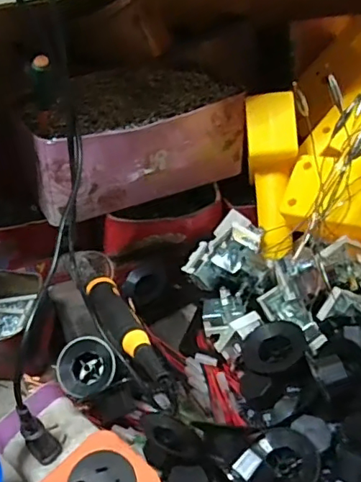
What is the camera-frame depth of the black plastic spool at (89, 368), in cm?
44.9
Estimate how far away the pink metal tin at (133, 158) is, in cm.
53.5
